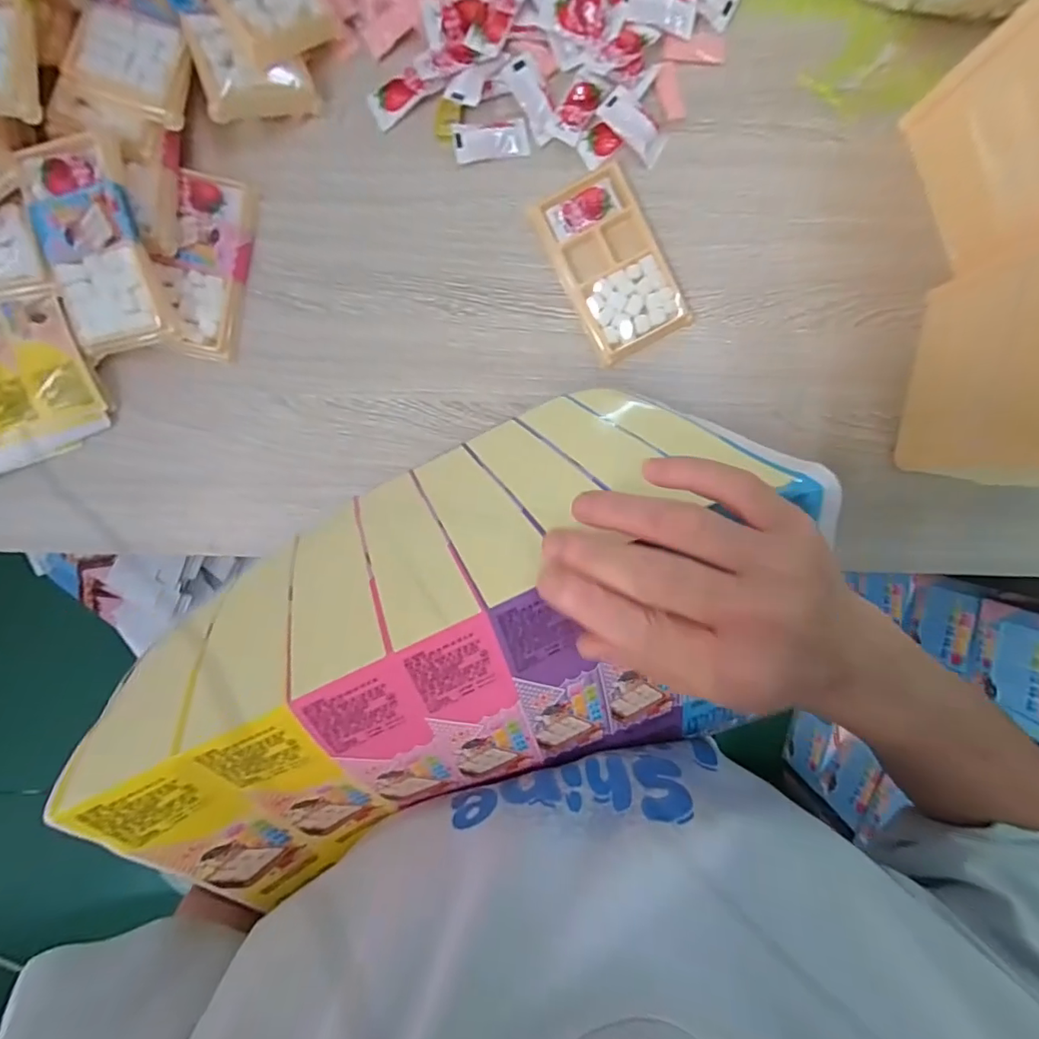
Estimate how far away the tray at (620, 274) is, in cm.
39.4
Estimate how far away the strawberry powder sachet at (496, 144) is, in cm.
38.9
